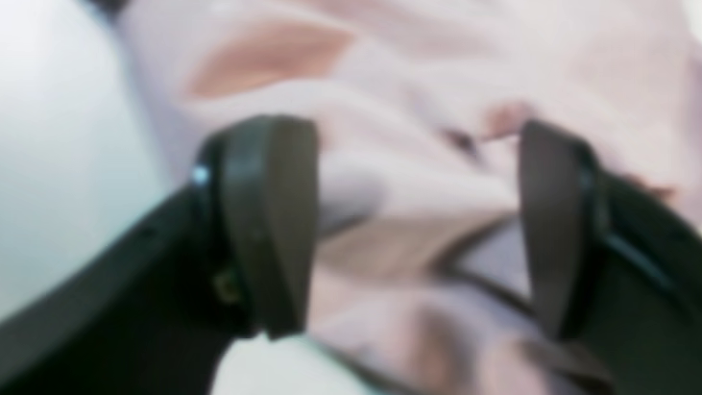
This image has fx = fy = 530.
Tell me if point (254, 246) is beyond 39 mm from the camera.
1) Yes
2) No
1
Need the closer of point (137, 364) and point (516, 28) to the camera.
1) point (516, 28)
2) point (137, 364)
2
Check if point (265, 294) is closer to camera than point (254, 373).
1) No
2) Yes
2
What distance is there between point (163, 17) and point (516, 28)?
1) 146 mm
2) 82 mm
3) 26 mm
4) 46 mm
1
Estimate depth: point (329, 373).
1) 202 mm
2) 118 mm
1
